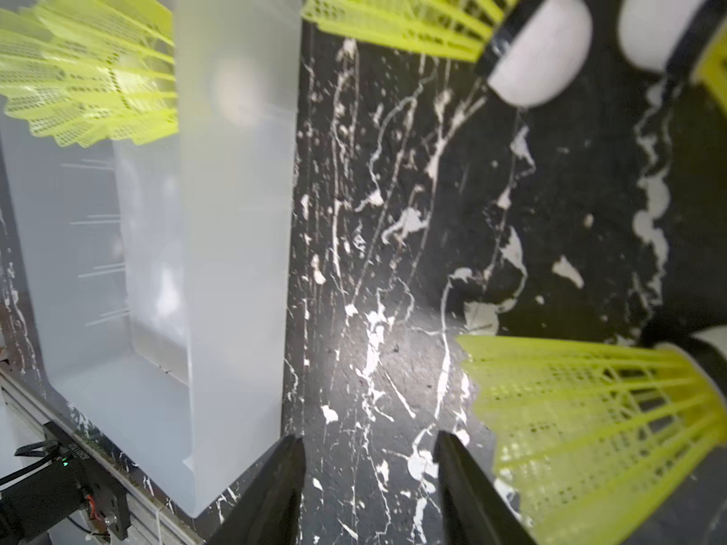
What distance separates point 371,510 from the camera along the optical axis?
0.169 meters

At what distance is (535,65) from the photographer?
0.266 feet

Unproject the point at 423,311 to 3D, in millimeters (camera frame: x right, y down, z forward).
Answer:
(26, 16, 133)

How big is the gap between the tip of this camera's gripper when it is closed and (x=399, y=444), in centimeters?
6.6

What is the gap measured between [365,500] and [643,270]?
16.7 cm

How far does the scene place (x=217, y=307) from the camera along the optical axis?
0.431 feet

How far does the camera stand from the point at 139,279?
0.800 ft

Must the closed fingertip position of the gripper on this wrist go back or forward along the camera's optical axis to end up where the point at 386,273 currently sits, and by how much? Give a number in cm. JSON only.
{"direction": "forward", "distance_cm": 4.4}

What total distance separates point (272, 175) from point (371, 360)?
95 mm

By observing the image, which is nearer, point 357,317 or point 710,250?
point 710,250

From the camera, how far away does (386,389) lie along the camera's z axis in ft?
0.490

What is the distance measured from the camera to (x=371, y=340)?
0.149 meters

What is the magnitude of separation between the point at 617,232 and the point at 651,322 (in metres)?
0.029

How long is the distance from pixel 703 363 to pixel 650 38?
0.077 meters

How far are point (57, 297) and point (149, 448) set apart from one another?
0.128 m

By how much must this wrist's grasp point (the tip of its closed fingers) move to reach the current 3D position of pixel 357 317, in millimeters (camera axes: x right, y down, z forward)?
(-6, -31, 56)

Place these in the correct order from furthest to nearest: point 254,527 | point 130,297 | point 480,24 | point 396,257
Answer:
point 130,297 > point 396,257 > point 480,24 > point 254,527

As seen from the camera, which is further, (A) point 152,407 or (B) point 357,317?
(A) point 152,407

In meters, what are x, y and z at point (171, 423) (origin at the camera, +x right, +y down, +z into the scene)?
(-0.126, 0.093, 0.203)

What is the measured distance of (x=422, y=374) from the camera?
13.8 centimetres

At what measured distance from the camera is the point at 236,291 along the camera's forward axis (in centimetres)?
13.8

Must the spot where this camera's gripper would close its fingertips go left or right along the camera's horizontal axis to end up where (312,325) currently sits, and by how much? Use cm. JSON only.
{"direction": "left", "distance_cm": 3.0}

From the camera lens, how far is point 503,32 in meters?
0.079

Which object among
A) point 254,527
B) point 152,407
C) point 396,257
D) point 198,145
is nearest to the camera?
point 254,527

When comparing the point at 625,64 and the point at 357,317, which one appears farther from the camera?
the point at 357,317

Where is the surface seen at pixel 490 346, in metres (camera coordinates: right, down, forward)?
(0.049, 0.027, 0.117)

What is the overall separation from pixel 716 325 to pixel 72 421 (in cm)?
59.4
